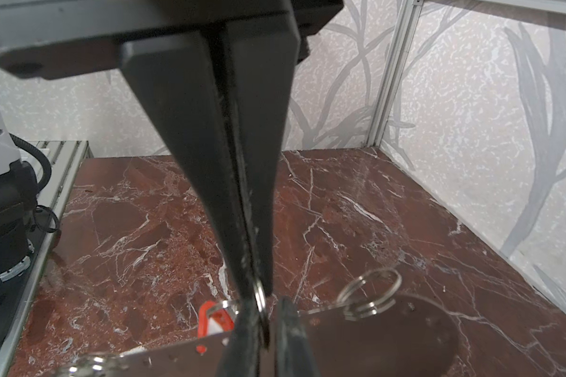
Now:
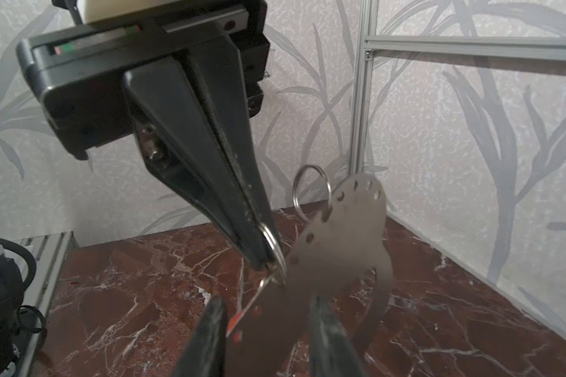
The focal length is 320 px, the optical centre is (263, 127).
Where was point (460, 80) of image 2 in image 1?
[524, 40]
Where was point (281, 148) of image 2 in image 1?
[305, 89]
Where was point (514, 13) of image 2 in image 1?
out of view
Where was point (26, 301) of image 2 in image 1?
[41, 201]
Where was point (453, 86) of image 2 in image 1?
[514, 46]
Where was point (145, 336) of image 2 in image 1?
[155, 252]
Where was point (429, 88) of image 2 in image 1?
[483, 45]
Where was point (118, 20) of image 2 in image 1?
moved
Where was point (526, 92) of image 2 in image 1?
out of view
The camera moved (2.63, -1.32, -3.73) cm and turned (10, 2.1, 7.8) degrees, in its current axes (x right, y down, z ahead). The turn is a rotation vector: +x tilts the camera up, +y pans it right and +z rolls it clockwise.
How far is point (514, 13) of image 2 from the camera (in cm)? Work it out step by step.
Match in image 1: out of view, so can't triangulate
Depth ≈ 53.1 cm
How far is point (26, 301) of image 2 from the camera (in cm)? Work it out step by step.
Match in image 1: (41, 201)
Lens distortion: small, but non-square pixels can throw off triangulation
Depth ≈ 51.6 cm
